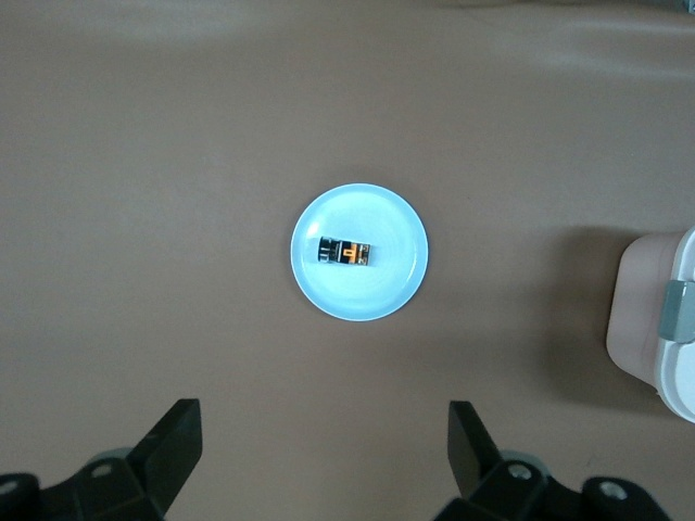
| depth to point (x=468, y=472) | 12.5 centimetres |
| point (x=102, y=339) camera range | 58.7 centimetres |
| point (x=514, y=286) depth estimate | 59.5 centimetres |
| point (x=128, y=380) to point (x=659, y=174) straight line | 80.7 centimetres |
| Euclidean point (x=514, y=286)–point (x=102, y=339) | 58.5 centimetres |
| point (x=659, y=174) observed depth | 59.2 centimetres |
